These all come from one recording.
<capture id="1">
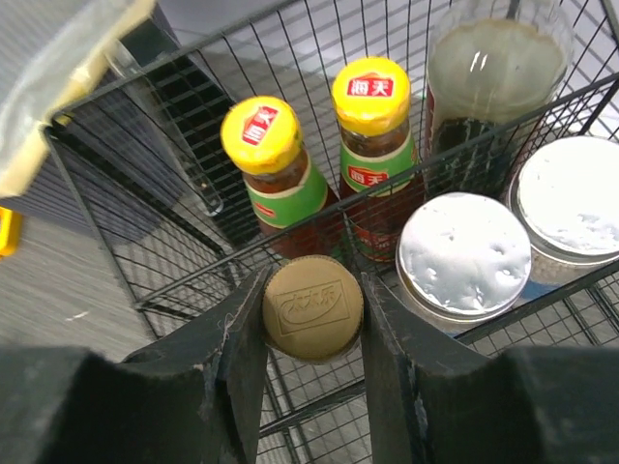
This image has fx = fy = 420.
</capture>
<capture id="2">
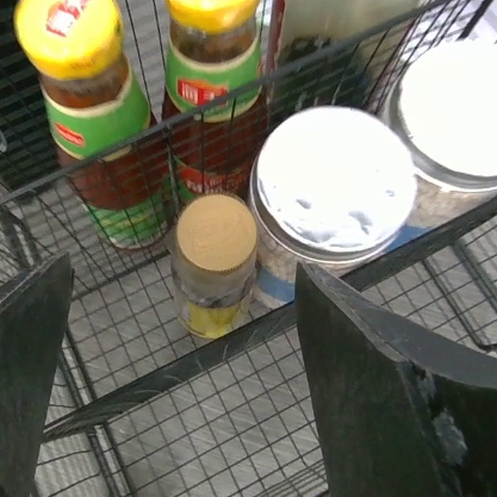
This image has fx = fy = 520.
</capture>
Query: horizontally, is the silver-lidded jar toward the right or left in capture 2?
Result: right
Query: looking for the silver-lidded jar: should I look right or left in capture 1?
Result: right
